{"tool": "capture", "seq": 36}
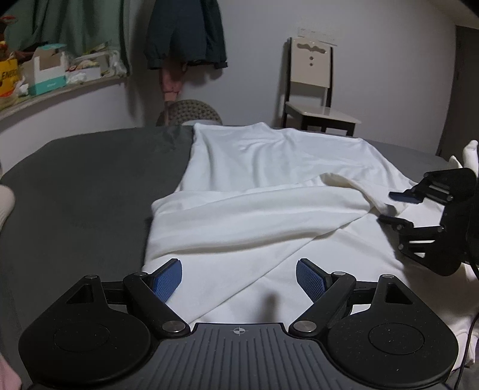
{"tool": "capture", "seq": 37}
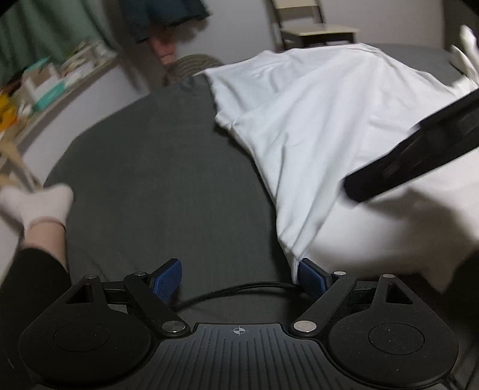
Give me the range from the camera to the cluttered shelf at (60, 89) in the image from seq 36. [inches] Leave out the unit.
19.5

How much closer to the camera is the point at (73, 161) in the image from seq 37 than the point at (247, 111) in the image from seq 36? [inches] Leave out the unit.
46.8

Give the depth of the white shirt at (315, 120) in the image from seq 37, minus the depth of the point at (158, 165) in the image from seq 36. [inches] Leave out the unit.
-3.9

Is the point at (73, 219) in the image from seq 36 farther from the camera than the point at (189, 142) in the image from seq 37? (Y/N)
N

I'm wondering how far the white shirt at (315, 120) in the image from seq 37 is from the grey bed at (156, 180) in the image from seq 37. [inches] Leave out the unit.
8.3

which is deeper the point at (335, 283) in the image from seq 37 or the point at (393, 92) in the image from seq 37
point at (393, 92) in the image from seq 37

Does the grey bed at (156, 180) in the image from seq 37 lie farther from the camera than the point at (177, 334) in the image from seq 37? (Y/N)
Y

